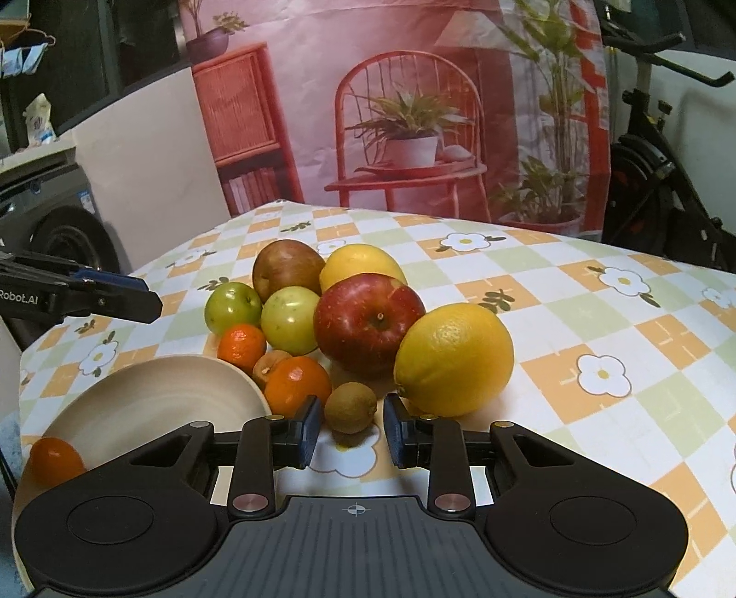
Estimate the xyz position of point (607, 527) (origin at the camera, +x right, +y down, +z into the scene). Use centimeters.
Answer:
(4.6, 3.7, 4.0)

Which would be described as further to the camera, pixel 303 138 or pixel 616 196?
pixel 616 196

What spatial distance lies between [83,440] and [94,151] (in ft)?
4.392

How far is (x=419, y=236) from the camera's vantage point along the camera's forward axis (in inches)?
15.43

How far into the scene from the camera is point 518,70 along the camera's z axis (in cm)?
69.1

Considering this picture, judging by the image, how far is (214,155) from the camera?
782 millimetres

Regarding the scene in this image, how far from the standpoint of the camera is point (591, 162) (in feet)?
2.739

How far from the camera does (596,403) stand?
156 mm

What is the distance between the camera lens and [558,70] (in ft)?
2.224

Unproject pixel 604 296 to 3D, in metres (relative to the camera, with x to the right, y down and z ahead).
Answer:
(0.214, -0.021, 0.235)

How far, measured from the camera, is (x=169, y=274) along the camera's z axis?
17.34 inches

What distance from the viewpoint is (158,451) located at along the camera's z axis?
7.3cm

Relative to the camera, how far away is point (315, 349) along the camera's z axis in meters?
0.245

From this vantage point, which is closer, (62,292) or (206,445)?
(206,445)

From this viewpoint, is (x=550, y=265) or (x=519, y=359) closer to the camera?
(x=519, y=359)

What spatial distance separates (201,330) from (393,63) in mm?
808

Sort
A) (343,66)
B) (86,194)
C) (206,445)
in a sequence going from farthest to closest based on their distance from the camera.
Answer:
(86,194), (343,66), (206,445)

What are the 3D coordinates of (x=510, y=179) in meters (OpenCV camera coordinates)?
(0.469, -0.421, 0.883)

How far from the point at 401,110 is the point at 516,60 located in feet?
1.290

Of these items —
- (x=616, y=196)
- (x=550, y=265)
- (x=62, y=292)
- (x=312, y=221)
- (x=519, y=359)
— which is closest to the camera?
(x=62, y=292)

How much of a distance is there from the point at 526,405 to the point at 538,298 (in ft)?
0.385

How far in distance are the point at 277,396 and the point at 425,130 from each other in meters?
0.861

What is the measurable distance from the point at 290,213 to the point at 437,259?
1.110 ft
